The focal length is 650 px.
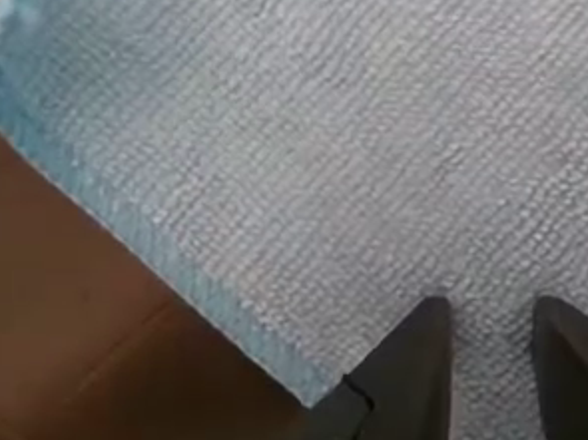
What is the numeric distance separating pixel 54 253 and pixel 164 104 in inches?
1.18

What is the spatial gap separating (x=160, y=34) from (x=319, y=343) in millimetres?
57

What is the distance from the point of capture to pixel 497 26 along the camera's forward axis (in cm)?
9.8

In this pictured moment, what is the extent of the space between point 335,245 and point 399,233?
0.010 meters

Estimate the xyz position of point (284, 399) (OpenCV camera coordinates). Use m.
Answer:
(-0.001, 0.028, 0.104)

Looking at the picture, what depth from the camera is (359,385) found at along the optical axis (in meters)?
0.073

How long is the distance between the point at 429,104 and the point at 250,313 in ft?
0.143

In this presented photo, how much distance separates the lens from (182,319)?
0.355 ft

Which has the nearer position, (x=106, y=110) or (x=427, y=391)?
(x=427, y=391)

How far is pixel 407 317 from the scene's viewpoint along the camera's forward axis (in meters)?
0.094

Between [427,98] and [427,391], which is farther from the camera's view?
[427,98]

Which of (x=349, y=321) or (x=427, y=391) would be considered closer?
(x=427, y=391)

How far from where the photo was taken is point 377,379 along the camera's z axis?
74mm

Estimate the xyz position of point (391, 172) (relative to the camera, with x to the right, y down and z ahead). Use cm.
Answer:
(1.6, -0.8, 10.2)

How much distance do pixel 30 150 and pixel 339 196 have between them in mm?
51

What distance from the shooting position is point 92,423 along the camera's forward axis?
0.112 m

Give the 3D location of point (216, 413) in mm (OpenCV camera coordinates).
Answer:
(-12, 31, 107)

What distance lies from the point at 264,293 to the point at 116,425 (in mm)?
32

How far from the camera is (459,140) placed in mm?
99

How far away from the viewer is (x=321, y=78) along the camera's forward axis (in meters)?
0.105

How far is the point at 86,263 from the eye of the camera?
0.369ft
